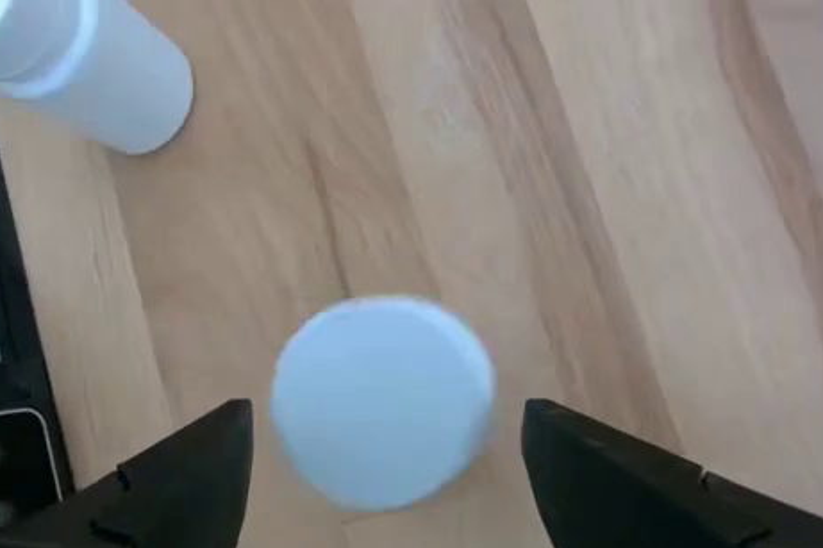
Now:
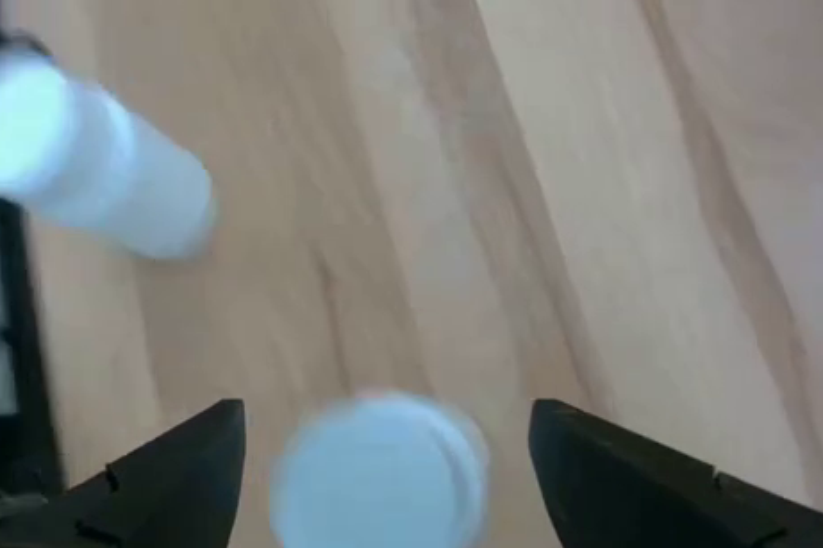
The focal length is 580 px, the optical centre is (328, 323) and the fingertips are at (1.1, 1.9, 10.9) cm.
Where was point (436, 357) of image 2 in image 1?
[442, 258]
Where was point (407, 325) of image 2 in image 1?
[410, 222]
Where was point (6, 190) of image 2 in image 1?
out of view
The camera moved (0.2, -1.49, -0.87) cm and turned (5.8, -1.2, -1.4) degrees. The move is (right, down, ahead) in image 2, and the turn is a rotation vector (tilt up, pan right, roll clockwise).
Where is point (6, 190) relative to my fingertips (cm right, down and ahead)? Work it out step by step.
Match in image 1: out of view, so can't triangulate
Depth by eye ~ 14.3 cm
Right of the camera = (x - centre x) * depth / focal length = (6 - 328) * 14.3 / 580 = -7.9 cm
Down from the camera = (y - centre y) * depth / focal length = (190 - 323) * 14.3 / 580 = -3.3 cm
Offset = (right, down, depth) - fingertips = (-7.9, -3.3, 14.3) - (1.1, 1.9, 10.9) = (-9.0, -5.2, 3.4) cm
Between the fingers? no
